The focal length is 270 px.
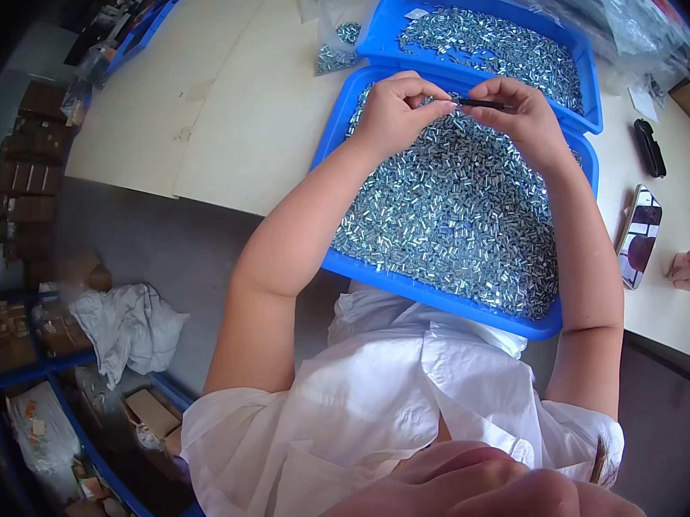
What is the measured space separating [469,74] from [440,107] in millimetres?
144

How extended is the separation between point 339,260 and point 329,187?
0.111 metres

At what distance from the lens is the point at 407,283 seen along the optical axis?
324 mm

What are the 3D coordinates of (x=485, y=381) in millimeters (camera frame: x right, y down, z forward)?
(132, 116, 206)

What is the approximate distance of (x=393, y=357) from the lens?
256 mm

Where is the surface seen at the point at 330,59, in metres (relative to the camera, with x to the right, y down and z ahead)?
(-0.028, -0.324, 0.344)

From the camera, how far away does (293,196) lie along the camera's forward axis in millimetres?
284

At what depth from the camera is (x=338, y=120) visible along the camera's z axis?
1.062 ft

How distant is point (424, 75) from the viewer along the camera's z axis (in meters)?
0.293

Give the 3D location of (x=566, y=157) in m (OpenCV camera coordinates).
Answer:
(0.207, -0.099, 0.173)

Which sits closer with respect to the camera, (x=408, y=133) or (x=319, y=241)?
(x=408, y=133)

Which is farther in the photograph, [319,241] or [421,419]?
[319,241]

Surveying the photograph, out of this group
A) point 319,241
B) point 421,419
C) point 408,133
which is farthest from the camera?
point 319,241

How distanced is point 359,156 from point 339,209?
2.44 inches

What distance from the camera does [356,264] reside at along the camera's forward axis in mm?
344

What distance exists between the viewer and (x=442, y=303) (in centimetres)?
30.8

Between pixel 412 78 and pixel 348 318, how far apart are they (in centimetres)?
42.7

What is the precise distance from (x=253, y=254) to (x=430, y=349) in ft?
0.715

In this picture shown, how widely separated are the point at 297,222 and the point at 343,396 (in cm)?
17.8

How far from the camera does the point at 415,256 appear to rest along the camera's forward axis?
325mm

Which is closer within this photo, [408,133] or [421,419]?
[421,419]

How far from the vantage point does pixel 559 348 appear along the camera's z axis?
0.778 feet

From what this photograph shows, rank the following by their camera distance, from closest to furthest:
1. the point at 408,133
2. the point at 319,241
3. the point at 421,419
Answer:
1. the point at 421,419
2. the point at 408,133
3. the point at 319,241
